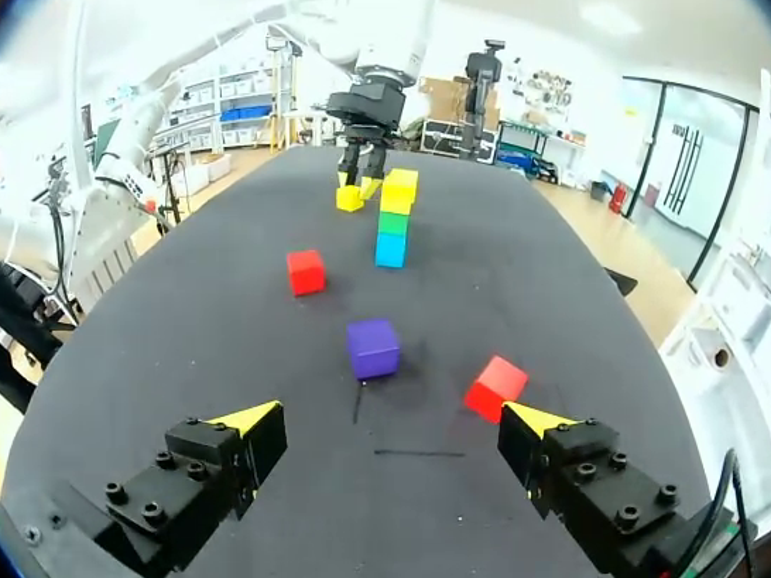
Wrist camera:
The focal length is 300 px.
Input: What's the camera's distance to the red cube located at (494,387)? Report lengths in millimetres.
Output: 179
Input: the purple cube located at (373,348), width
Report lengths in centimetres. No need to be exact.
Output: 3
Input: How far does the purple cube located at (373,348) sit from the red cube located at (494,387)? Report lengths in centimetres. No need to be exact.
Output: 8
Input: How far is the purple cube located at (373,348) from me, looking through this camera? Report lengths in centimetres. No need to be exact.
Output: 20
